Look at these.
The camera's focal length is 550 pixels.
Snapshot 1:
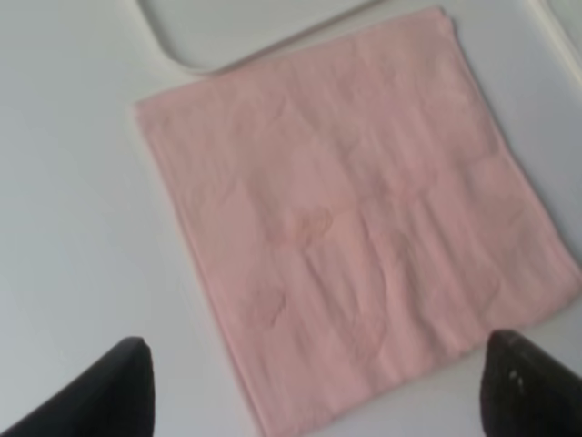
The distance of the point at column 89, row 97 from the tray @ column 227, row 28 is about 11.2 centimeters.
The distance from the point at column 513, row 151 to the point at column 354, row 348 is 19.0 centimeters.
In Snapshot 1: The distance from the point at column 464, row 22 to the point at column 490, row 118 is 8.5 centimeters.
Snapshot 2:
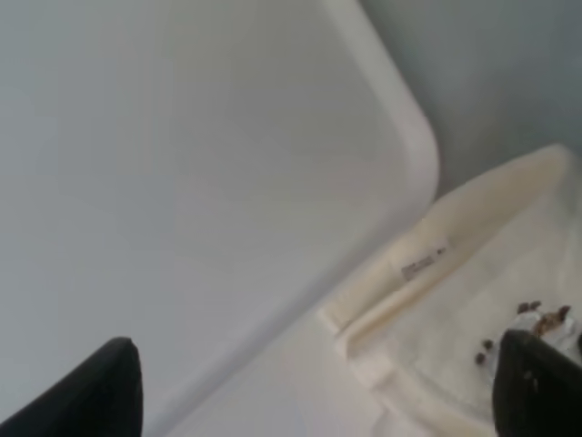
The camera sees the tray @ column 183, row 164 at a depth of 22.2 centimeters.
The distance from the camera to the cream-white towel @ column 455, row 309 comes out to 27.2 centimeters.
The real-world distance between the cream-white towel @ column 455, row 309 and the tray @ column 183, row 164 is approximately 14.9 centimeters.
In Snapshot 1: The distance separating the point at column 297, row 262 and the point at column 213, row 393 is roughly 10.0 centimeters.
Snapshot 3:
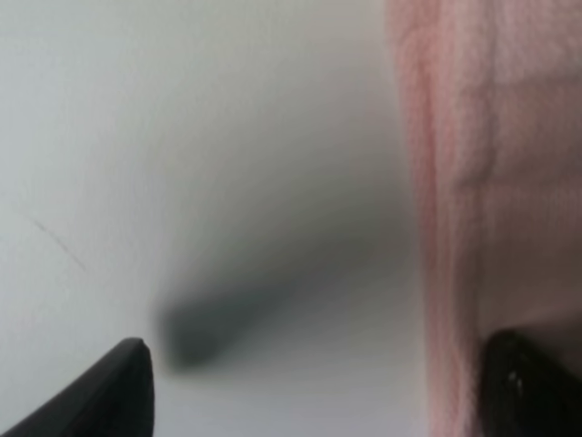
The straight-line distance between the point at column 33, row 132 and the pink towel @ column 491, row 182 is 8.6 centimeters.
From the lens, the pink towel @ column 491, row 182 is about 10.0 centimeters away.
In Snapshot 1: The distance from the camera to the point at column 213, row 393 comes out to 35.4 centimeters.
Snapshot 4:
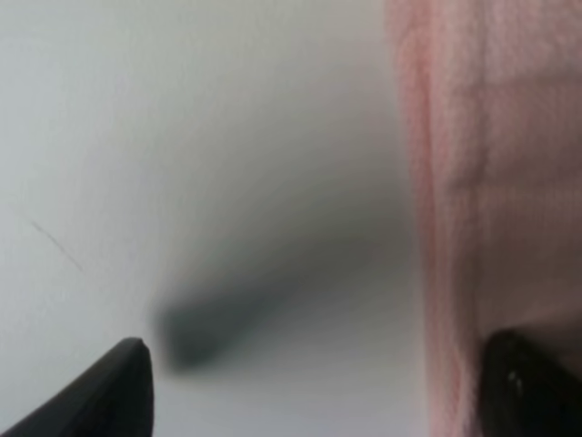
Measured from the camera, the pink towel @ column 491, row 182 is 10.1 centimeters away.
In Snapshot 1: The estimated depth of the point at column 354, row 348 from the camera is 36.3 centimeters.
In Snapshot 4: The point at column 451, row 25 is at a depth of 9.1 centimeters.
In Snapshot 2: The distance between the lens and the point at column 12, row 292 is 20.3 centimeters.
